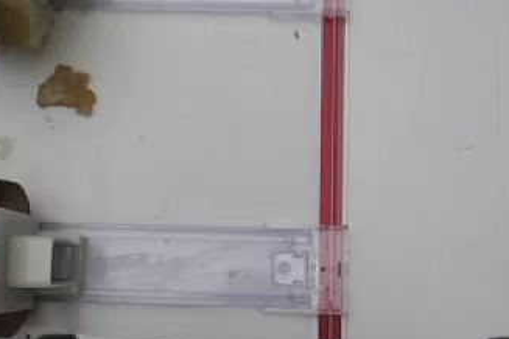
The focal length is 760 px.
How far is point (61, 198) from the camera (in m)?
0.334
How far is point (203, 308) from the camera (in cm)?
32.9
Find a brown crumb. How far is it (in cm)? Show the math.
Pixel: (67, 89)
Opposite edges: (41, 84), (95, 93)
Size in the image = √((95 − 41)² + (93 − 84)²) = 55 px
Physical size ≈ 2.4 cm
Distance from the camera = focal length × physical size ÷ size in the image = 760 × 2.4 ÷ 55 = 33.2 cm
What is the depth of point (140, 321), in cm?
32.9
